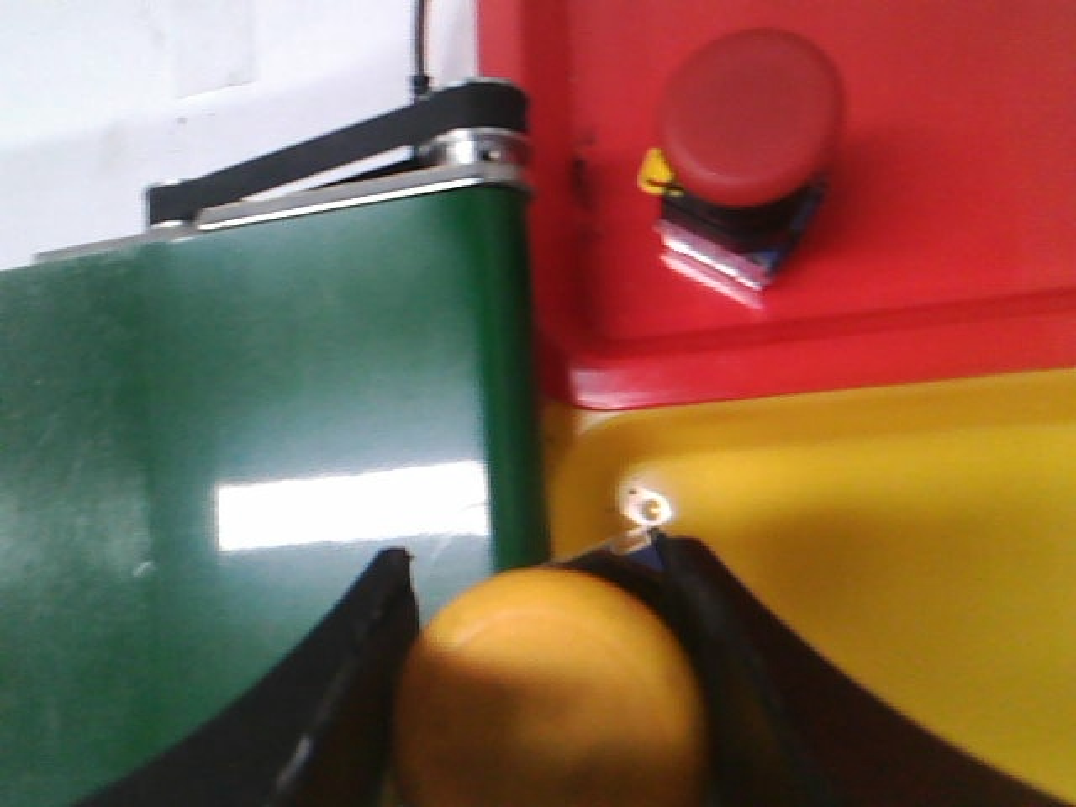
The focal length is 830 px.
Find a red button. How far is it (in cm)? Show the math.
Position in the image: (748, 116)
Endpoints: (659, 117), (841, 117)
Size in the image = 841 − 659 = 182 px
True size ≈ 3.7 cm
Distance = focal length × true size ÷ size in the image = 830 × 3.7 ÷ 182 = 16.9 cm
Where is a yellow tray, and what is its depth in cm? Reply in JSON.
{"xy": [898, 520], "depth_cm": 22.8}
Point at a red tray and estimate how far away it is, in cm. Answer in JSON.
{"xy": [932, 269], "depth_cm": 23.4}
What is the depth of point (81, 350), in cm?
20.7
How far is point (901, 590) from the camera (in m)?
0.23
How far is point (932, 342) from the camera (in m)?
0.20
